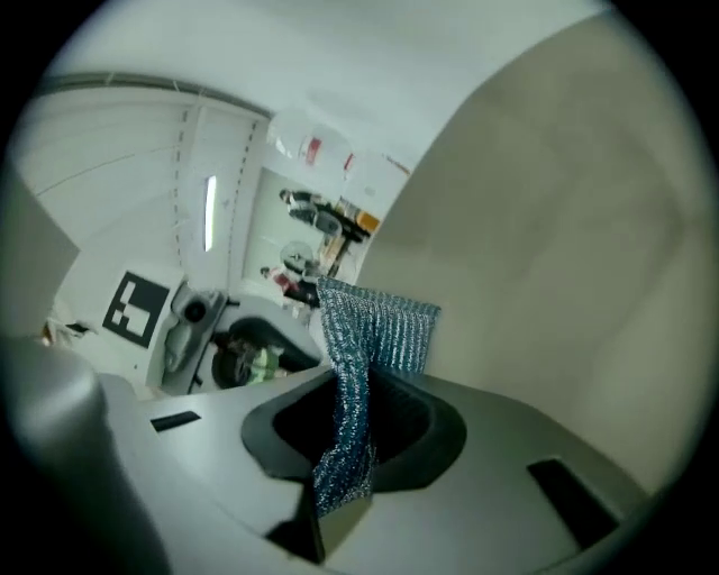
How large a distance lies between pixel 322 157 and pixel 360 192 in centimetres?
28.4

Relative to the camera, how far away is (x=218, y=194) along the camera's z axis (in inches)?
94.19

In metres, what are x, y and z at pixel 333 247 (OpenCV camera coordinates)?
(-0.626, -0.881, 3.964)

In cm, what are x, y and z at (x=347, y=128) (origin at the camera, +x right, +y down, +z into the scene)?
(-6.4, -86.2, 74.1)

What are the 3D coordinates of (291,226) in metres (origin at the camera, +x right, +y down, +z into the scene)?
(-1.665, -1.432, 3.888)

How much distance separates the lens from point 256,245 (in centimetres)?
412.3

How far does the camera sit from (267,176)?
3.030 metres

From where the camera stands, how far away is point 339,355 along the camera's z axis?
93 mm

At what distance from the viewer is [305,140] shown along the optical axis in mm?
710

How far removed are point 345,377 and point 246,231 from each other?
4887mm

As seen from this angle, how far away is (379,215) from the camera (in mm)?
1016

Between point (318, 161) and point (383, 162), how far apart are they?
0.357 metres

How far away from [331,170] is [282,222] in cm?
351.5

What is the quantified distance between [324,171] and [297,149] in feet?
0.644

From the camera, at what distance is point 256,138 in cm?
241.8

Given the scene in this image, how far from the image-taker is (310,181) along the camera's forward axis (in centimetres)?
315.0

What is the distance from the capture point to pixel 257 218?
11.958 ft
